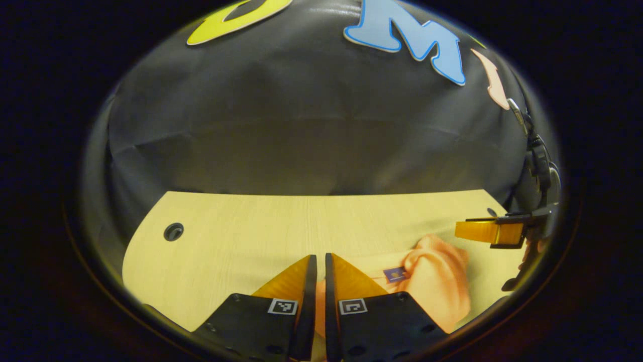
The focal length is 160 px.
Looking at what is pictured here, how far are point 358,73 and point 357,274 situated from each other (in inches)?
11.89

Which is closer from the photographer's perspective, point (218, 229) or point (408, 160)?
point (218, 229)

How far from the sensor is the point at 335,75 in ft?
0.669

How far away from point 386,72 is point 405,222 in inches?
13.08

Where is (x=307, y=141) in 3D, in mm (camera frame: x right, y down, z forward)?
(-26, -92, 284)

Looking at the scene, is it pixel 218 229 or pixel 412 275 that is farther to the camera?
pixel 218 229

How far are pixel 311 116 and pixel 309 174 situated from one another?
0.131 m

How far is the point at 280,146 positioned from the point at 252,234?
18.9 cm

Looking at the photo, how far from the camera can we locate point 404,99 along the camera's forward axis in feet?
0.746

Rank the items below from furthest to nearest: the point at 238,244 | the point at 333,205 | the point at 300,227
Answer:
the point at 333,205 → the point at 300,227 → the point at 238,244

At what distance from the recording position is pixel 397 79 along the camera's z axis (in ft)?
0.658

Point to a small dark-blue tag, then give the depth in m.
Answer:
[395, 274], 0.187 m

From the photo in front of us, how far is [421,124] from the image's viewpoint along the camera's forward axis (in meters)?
0.265

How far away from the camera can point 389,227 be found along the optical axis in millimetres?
285

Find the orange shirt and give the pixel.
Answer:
(442,282)

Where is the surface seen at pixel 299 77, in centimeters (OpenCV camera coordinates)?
(-3.6, -20.2, 20.9)

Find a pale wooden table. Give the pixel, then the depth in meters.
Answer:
(260,227), 0.270 meters

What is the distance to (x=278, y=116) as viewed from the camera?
250 millimetres

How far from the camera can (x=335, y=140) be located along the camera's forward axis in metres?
0.287

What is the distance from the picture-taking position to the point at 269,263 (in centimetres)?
20.6
